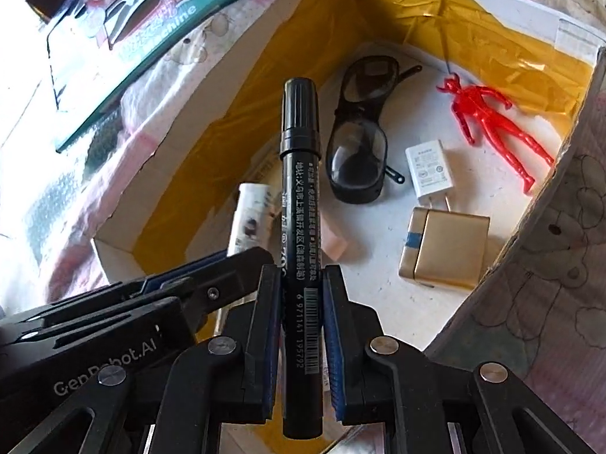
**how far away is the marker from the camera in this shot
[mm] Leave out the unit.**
124

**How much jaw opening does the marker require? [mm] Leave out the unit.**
13

